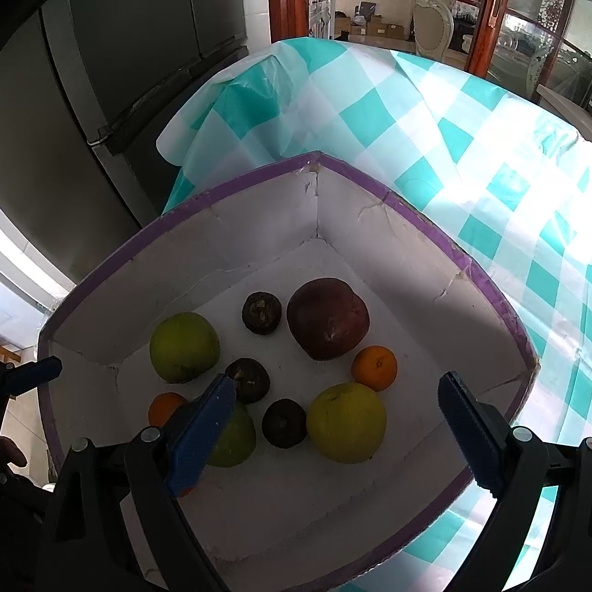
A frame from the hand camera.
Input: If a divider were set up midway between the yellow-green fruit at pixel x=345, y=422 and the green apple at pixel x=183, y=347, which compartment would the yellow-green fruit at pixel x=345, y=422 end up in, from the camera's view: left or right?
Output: right
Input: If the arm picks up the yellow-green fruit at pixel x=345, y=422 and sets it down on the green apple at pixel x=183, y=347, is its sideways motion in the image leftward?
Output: yes
